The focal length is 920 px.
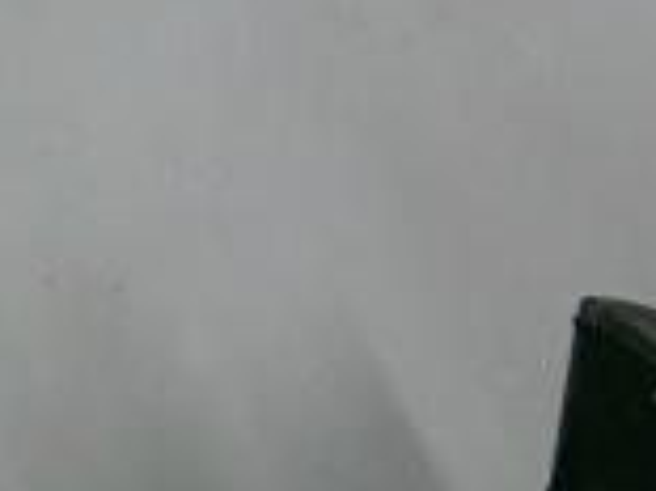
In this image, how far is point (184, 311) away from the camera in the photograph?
134 millimetres

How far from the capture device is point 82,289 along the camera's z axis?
132mm

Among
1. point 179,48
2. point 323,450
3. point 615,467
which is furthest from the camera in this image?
point 179,48

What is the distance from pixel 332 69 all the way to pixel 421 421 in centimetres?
5.8

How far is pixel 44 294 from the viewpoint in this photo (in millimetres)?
131

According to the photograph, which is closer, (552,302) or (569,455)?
(569,455)

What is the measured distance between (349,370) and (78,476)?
0.042 meters

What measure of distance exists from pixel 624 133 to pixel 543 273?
29 mm

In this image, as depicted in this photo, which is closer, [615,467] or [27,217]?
[615,467]

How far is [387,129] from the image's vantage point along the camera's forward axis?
0.498 feet

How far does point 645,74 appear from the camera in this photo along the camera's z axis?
16.5cm

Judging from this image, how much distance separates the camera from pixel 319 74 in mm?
153

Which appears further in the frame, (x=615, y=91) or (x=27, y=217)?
(x=615, y=91)

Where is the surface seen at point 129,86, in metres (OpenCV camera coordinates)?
(-0.032, -0.025, 0.146)

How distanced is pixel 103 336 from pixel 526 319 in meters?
0.063

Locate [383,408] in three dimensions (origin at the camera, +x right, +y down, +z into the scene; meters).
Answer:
(0.008, 0.024, 0.134)

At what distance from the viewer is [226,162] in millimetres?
144

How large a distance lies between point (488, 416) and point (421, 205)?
3.4 centimetres

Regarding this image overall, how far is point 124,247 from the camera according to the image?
0.445 ft

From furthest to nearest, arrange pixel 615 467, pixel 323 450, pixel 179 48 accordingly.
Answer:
pixel 179 48 > pixel 323 450 > pixel 615 467

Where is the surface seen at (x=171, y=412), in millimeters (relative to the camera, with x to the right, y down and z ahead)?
(-22, 24, 128)

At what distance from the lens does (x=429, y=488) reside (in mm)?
131

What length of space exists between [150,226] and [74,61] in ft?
0.103
